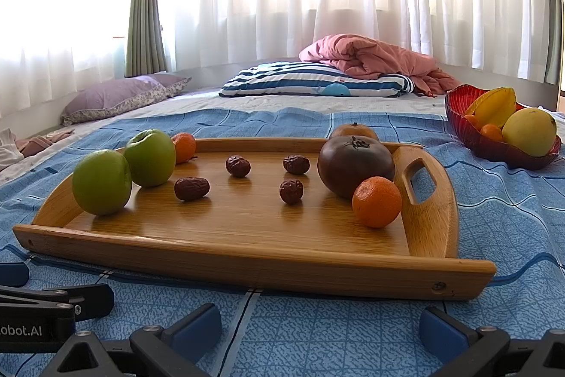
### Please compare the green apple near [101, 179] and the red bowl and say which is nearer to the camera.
The green apple.

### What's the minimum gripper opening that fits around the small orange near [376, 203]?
About 33 mm.

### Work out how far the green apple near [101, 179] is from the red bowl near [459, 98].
About 546 mm.

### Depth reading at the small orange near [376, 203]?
About 212 mm.

